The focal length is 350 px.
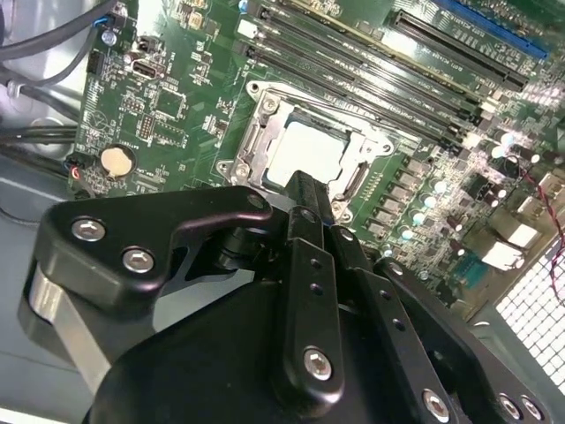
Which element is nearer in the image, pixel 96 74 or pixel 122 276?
pixel 122 276

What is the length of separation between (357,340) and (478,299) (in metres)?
0.225

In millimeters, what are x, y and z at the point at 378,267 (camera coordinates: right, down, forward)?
(33, 19, 119)

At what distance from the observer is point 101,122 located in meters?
0.226

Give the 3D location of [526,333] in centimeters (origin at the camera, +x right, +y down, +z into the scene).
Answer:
(15.6, 7.8, 22.0)

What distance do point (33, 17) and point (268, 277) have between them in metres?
0.229

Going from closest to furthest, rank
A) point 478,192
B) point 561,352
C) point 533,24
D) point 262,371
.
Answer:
point 262,371, point 533,24, point 561,352, point 478,192

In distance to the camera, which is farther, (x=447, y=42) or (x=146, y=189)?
(x=146, y=189)

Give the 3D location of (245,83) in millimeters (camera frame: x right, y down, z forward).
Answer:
(-22, -78, 216)

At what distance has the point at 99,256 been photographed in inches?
2.60

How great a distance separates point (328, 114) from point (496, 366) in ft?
0.556

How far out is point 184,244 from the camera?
0.295 ft

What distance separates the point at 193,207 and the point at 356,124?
0.159 meters

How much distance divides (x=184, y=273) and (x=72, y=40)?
0.201 meters

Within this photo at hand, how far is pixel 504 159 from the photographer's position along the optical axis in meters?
0.236

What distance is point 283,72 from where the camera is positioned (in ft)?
0.694

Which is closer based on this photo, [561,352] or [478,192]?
[561,352]

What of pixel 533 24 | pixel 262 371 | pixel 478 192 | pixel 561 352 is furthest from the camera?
pixel 478 192

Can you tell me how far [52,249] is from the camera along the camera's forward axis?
0.065 metres

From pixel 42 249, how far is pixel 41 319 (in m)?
0.018

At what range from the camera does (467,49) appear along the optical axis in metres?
0.200

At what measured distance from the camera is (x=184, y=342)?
0.063m

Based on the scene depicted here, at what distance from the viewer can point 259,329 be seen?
74 mm
